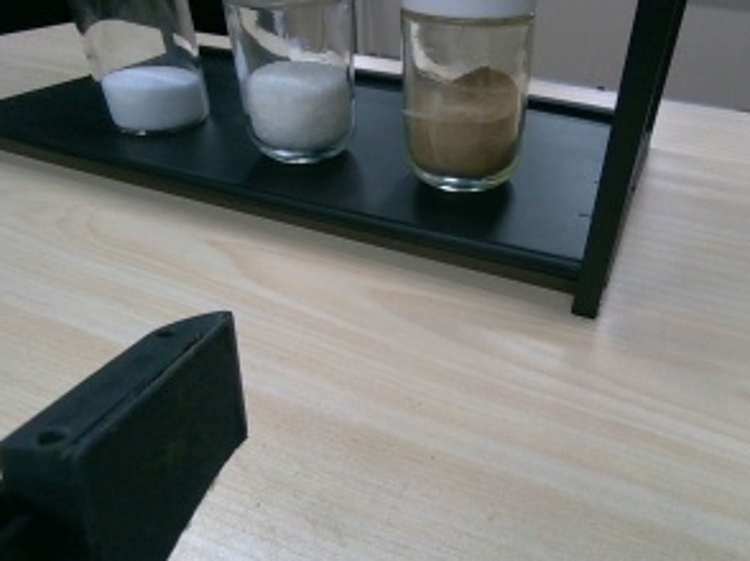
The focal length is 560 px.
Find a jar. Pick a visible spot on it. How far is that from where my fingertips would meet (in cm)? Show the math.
Where the fingertips would meet: pixel (494, 325), depth ≈ 11.2 cm
Jar: pixel (286, 21), depth ≈ 25.2 cm
Ahead = object depth - fingertip depth = 25.2 - 11.2 = 14.0 cm
Right of the fingertips ≈ -8.4 cm
Down from the fingertips ≈ -13.1 cm
Total distance = sqrt(ahead^2 + right^2 + down^2) = sqrt(14.0^2 + (-8.4)^2 + (-13.1)^2) = 20.9 cm
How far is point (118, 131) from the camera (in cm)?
33.0
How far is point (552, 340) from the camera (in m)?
0.210
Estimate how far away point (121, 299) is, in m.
0.217
